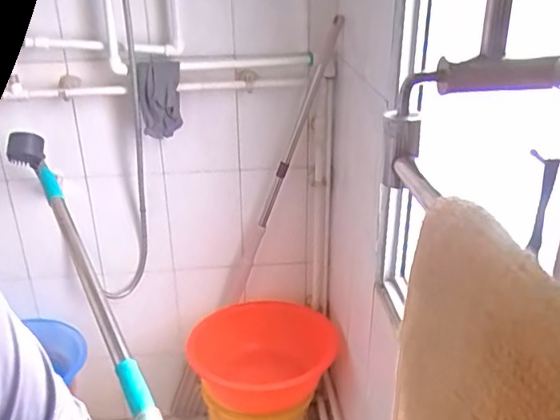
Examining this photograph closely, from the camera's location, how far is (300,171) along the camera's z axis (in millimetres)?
1381

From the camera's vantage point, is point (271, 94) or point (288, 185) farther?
point (288, 185)

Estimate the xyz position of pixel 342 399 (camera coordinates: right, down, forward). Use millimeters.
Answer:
(167, 507, 1507)

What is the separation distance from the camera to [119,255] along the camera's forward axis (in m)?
1.485

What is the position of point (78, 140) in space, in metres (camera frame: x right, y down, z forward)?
(-0.496, -0.170, 1.383)

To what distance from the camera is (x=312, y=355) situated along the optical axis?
1.481 m

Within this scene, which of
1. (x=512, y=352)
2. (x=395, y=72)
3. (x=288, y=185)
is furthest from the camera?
(x=288, y=185)

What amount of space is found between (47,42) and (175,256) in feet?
1.980

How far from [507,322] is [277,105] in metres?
1.084

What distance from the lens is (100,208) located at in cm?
144.8

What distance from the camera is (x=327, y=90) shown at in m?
1.253

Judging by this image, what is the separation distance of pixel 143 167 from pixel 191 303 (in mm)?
400

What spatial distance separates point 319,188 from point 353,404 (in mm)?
578

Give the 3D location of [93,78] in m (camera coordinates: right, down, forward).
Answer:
(-0.419, -0.296, 1.264)

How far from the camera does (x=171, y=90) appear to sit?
1253 millimetres

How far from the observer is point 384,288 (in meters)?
1.045

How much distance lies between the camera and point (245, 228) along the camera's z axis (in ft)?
4.783

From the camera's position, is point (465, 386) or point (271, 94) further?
point (271, 94)

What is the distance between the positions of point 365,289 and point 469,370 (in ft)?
4.399

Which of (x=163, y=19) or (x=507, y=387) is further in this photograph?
(x=163, y=19)

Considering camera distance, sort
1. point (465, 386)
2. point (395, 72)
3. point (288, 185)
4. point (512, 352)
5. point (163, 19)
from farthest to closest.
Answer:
point (288, 185)
point (163, 19)
point (395, 72)
point (465, 386)
point (512, 352)

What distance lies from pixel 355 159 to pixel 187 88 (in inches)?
16.19

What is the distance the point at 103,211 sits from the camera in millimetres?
1449
